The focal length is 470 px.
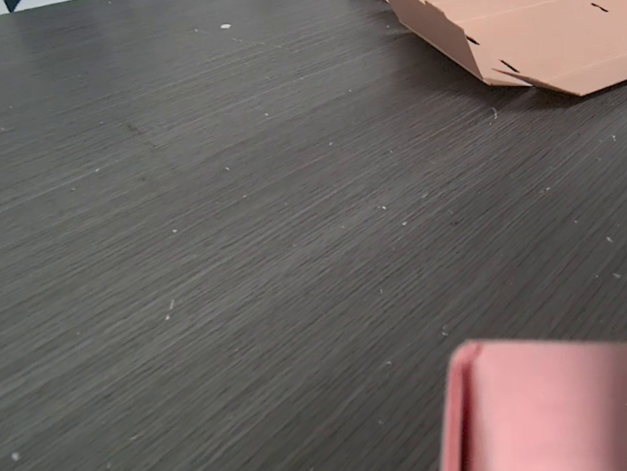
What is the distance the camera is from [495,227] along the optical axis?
0.208m

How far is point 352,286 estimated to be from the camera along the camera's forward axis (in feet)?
0.643

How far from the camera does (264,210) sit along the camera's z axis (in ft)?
0.771

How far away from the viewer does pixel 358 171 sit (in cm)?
24.8

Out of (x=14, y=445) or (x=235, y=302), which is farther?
(x=235, y=302)

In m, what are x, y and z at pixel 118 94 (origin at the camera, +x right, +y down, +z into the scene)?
(-0.106, -0.075, 0.321)

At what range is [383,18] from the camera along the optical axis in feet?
1.248

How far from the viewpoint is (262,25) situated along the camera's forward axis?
381 millimetres

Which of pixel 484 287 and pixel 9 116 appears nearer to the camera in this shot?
pixel 484 287

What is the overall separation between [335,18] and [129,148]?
0.190m

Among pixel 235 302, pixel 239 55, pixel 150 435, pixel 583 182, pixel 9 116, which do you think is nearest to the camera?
pixel 150 435

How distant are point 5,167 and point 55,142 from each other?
24 mm

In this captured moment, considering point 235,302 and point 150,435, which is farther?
point 235,302

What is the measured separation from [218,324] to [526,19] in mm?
329

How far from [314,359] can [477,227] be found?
9.4 centimetres

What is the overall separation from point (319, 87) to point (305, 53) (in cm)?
4.7

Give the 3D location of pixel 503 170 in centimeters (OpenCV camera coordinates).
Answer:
(10.0, -3.3, 23.5)

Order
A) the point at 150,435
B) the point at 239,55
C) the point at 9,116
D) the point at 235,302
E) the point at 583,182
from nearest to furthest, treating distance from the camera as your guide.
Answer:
the point at 150,435
the point at 235,302
the point at 583,182
the point at 9,116
the point at 239,55

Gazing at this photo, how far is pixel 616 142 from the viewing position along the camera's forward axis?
242 millimetres

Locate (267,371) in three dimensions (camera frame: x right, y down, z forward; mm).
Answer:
(-14, 44, 174)

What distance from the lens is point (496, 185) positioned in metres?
0.228

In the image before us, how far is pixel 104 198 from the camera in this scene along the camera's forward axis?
0.252 meters

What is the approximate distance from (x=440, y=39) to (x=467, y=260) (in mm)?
158
